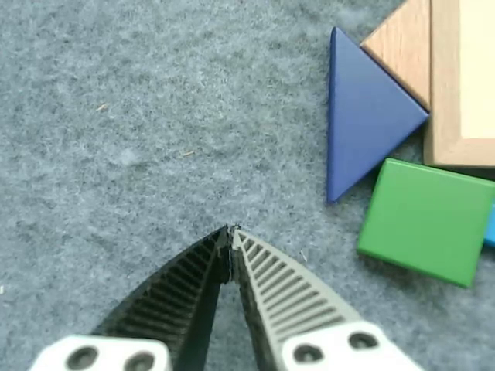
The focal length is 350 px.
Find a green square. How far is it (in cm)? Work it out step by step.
Pixel: (427, 222)
Edge pixels: (413, 268), (443, 171)
Size in the image = √((443 − 413)² + (268 − 171)²) = 102 px
Real size ≈ 3.4 cm
Depth = focal length × real size ÷ size in the image = 350 × 3.4 ÷ 102 = 11.7 cm
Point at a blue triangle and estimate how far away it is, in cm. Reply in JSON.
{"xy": [373, 114], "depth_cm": 12.3}
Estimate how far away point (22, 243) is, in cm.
14.1
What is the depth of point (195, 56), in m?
0.140
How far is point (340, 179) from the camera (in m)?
0.123
